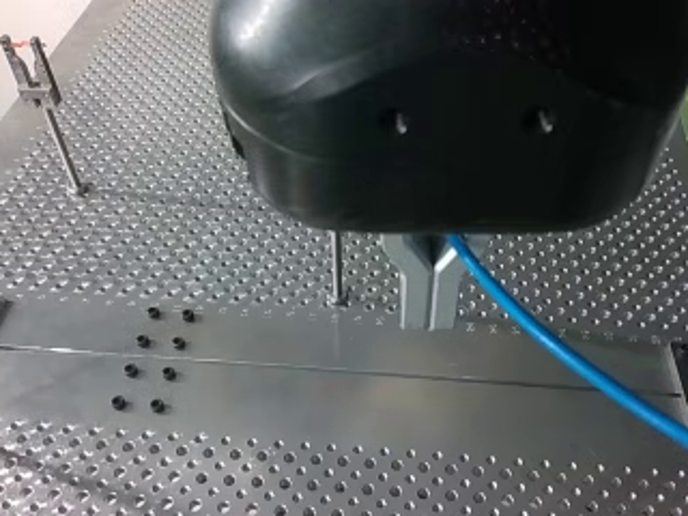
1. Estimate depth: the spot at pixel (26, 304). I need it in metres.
0.592 meters
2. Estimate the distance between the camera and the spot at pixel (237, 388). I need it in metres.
0.529 meters
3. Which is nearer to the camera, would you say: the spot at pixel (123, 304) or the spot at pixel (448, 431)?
the spot at pixel (448, 431)
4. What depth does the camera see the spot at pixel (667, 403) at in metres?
0.514 meters
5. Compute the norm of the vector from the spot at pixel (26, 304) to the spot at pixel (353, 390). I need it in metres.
0.301 meters
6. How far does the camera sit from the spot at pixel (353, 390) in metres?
0.525 meters
